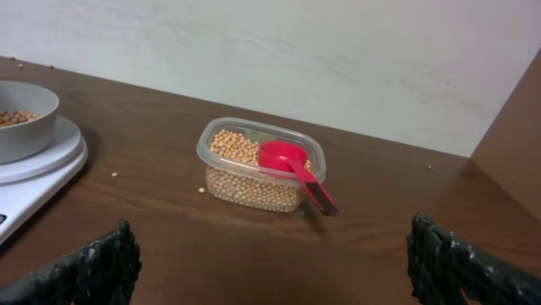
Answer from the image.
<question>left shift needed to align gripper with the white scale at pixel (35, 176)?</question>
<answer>yes</answer>
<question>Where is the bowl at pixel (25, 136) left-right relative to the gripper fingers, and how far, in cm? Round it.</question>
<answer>For the bowl at pixel (25, 136): 23 centimeters to the left.</answer>
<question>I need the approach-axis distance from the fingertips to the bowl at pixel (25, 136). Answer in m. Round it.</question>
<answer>Approx. 0.17 meters.</answer>
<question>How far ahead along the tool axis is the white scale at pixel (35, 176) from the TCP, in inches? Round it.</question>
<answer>Something like 7 inches.</answer>
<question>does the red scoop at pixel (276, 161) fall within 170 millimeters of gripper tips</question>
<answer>no</answer>
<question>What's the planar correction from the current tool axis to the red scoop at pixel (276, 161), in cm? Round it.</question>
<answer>The sideways and vertical offset from the gripper's axis to the red scoop at pixel (276, 161) is 1 centimeter to the right and 8 centimeters down.</answer>
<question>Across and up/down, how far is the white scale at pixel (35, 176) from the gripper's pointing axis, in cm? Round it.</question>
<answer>In the gripper's own frame, pointing the fingers straight at the white scale at pixel (35, 176) calls for a shift of 24 centimeters to the left and 7 centimeters down.</answer>
